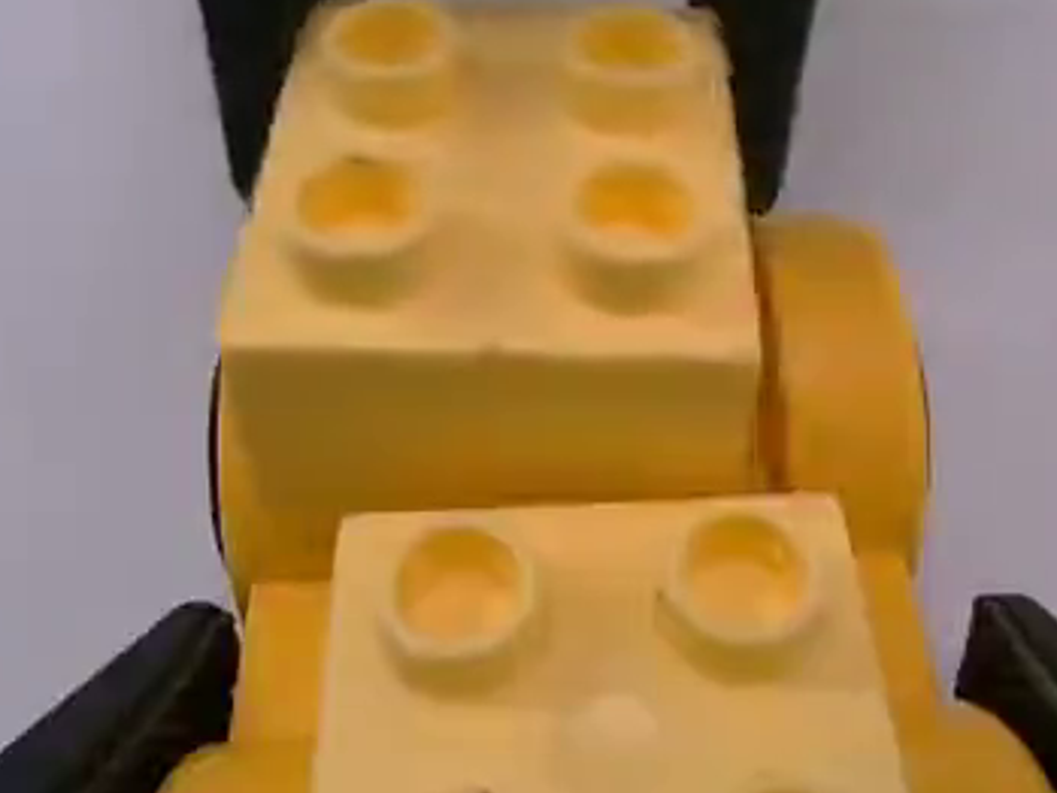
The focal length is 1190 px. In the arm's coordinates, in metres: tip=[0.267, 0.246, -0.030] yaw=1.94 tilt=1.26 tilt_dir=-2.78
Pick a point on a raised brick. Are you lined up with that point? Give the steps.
Raised brick: at (492, 282)
Where the gripper would land, going straight down: (621, 670)
Offset right in the picture ≈ -0.010 m
Offset up in the picture ≈ 0.008 m
Picture right, in the arm's axes = (cos(yaw), sin(yaw)) = (cos(1.94), sin(1.94)) = (-0.361, 0.933)
Picture up, in the arm's axes = (-sin(yaw), cos(yaw)) = (-0.933, -0.361)
Move = offset right * picture right + offset up * picture up = -0.010 * (-0.361, 0.933) + 0.008 * (-0.933, -0.361) = (-0.004, -0.012) m
Goal = tip + move = (0.267, 0.246) + (-0.004, -0.012) = (0.263, 0.234) m
Distance to move = sqrt((-0.004)^2 + (-0.012)^2) = 0.013 m
Lined up (within 0.02 m)? 0.013 < 0.02, so yes
